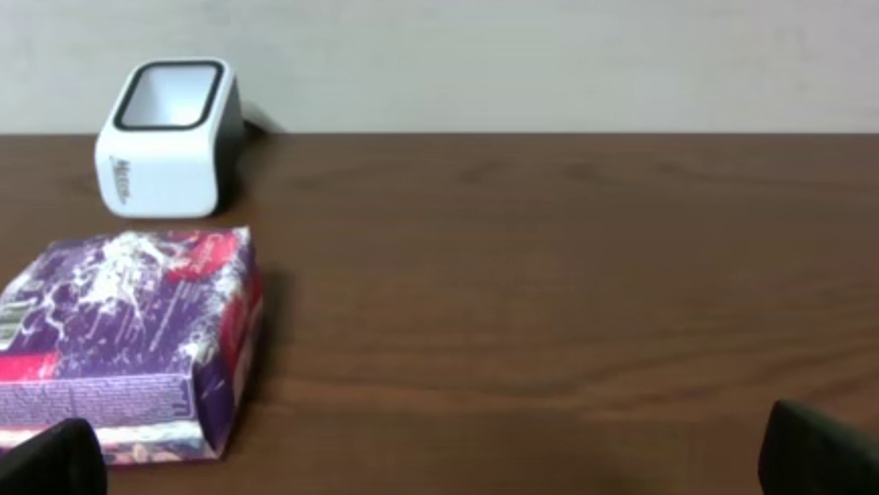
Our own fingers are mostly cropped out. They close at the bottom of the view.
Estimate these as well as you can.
can u tell if the purple packet is left or right of gripper
left

